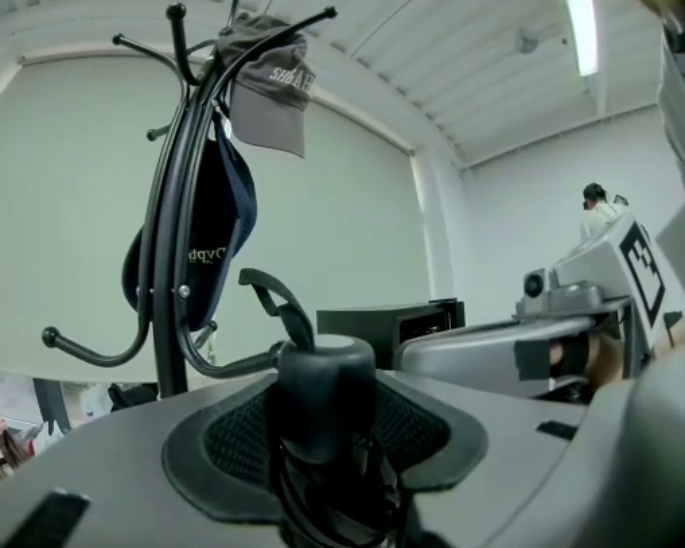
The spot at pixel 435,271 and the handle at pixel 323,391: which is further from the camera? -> The farther one is the spot at pixel 435,271.
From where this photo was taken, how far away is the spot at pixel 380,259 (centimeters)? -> Close to 142.3 centimeters.
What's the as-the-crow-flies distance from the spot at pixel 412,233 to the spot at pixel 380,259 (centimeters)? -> About 54.1 centimeters, straight-line.
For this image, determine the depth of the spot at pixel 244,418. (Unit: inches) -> Roughly 2.8 inches.
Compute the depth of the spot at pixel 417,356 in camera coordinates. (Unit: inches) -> Close to 3.8 inches.
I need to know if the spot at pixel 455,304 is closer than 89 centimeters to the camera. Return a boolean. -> true
